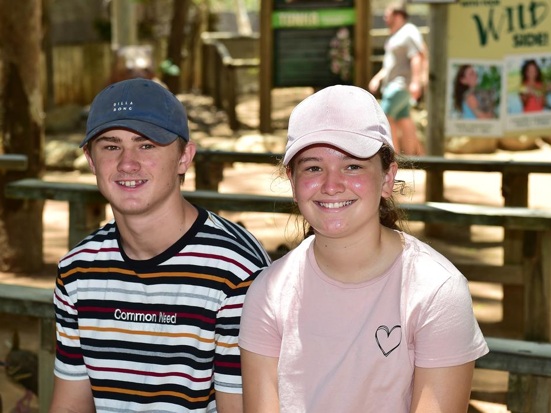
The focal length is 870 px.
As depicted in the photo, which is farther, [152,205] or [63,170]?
[63,170]

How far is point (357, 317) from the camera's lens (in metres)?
1.96

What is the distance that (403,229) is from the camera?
7.62ft

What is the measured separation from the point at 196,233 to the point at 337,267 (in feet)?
1.51

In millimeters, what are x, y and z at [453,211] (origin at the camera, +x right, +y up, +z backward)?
(776, -21, -3827)

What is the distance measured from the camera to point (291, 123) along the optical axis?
211 cm

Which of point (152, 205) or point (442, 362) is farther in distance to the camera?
point (152, 205)

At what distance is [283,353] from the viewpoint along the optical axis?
2045mm

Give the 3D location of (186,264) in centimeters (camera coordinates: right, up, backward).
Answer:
(-23, -15, -227)

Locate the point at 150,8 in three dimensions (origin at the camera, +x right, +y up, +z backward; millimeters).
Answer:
(-3823, 6074, -26553)

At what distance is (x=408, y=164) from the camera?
89.6 inches

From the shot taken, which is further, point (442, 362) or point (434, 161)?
point (434, 161)

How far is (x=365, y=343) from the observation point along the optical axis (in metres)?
1.94

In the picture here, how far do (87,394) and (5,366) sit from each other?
183cm

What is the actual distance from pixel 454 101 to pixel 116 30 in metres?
4.98

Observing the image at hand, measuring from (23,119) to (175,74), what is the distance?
10.2m

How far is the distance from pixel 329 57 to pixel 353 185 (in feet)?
29.6

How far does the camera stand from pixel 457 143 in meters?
12.8

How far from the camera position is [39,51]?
6380mm

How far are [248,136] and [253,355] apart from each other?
10.3 meters

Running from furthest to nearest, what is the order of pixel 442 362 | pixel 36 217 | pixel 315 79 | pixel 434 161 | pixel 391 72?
1. pixel 315 79
2. pixel 391 72
3. pixel 36 217
4. pixel 434 161
5. pixel 442 362

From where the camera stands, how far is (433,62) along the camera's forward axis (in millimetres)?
7266

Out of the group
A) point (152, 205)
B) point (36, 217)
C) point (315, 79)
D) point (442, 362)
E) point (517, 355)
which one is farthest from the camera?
point (315, 79)
